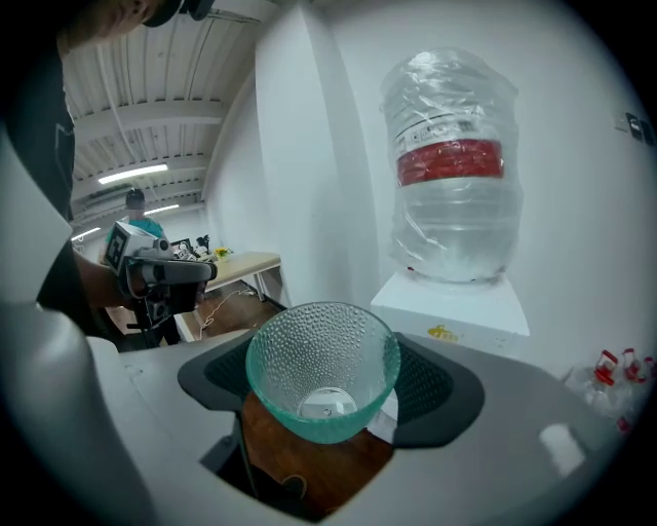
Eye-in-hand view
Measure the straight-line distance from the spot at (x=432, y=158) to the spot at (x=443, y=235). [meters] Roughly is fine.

0.12 meters

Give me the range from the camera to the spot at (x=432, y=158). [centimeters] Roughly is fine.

18 centimeters

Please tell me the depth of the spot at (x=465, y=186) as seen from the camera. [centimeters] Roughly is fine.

16 centimeters

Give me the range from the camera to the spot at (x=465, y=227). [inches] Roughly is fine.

7 inches

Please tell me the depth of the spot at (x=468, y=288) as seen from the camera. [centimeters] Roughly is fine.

22 centimeters

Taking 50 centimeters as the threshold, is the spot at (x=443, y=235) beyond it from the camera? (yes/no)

no

